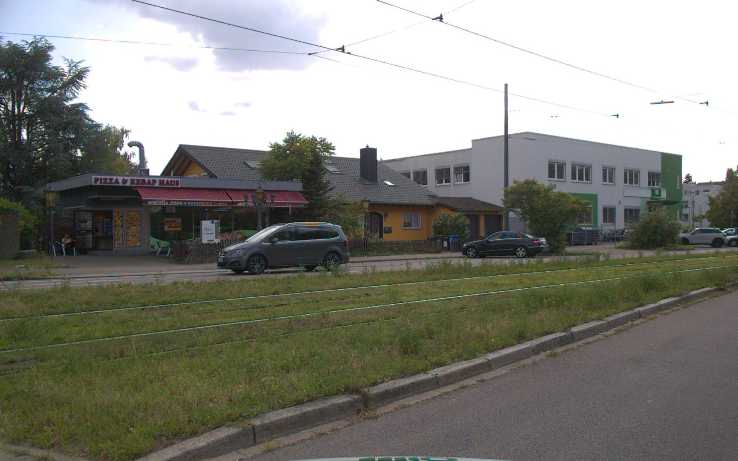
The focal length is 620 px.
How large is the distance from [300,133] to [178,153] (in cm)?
1194

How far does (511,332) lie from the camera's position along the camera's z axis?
306 inches

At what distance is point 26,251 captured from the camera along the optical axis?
101 ft

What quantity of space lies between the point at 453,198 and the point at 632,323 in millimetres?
43224

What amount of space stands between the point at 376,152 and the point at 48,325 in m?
42.3

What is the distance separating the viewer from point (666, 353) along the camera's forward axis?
24.0 feet

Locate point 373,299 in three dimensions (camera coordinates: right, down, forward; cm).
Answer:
(-2, 144, 1283)

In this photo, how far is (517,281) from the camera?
16.5 meters

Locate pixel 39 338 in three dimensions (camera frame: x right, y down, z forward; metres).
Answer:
(-4.52, 1.43, 8.37)

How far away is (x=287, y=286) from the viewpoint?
15.3 m

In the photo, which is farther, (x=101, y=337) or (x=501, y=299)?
(x=501, y=299)

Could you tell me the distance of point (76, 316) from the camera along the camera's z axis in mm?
10779

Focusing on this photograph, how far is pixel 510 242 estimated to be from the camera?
34.0 m

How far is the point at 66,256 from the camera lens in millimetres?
32380

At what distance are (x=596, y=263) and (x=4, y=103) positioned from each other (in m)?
52.8

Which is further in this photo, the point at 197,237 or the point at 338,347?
the point at 197,237

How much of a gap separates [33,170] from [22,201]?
6050 millimetres

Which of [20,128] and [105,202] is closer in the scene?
[105,202]

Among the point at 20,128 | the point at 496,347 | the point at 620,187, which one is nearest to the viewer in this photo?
the point at 496,347

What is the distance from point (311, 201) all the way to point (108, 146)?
37525 mm

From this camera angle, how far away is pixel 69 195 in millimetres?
37399

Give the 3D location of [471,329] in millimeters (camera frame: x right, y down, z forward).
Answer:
(1287, 1309, 8315)

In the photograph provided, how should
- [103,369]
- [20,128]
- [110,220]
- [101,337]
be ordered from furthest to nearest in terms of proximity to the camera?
[20,128], [110,220], [101,337], [103,369]
